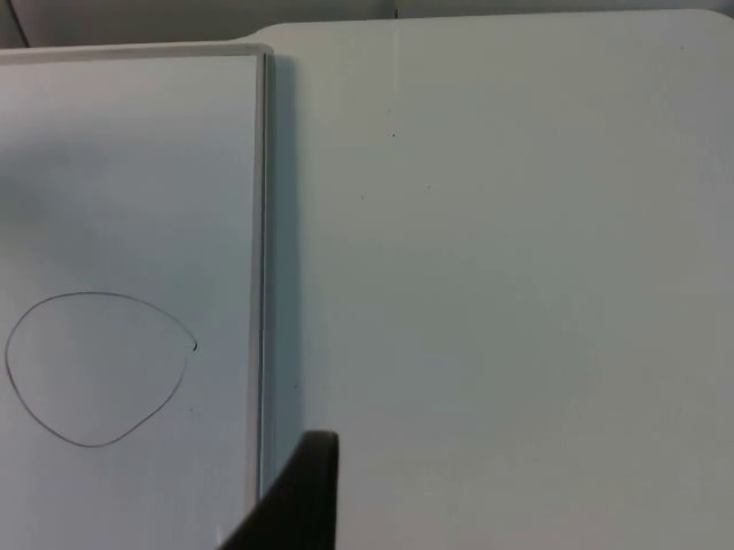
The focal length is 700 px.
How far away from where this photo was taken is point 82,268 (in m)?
0.49

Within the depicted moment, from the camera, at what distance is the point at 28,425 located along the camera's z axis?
413 millimetres

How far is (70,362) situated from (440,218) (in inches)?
10.86

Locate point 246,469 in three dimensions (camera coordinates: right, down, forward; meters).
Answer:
(-0.067, 0.098, 0.395)

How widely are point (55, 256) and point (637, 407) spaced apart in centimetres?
40.0

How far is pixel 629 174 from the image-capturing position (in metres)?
0.56

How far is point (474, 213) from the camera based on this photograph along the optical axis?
20.89 inches

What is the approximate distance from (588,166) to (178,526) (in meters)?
0.41

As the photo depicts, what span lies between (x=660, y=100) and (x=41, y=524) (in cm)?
57.4

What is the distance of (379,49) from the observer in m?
0.68

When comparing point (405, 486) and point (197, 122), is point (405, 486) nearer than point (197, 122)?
Yes

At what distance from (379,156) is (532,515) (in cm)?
31.6

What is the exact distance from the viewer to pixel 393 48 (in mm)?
680

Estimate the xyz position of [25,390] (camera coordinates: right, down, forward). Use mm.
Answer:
(-206, 58, 428)

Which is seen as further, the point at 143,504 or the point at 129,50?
the point at 129,50

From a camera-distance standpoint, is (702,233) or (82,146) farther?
(82,146)

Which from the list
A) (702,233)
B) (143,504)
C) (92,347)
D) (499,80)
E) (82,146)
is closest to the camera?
(143,504)

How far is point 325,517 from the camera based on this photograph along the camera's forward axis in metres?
0.09

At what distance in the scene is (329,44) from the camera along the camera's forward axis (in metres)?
0.69

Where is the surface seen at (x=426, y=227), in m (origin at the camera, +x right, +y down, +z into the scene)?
(0.045, -0.051, 0.522)

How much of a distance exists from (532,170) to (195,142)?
276 millimetres

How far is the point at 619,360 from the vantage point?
44.4cm

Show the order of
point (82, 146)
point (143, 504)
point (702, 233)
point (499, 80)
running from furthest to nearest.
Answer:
point (499, 80) > point (82, 146) > point (702, 233) > point (143, 504)
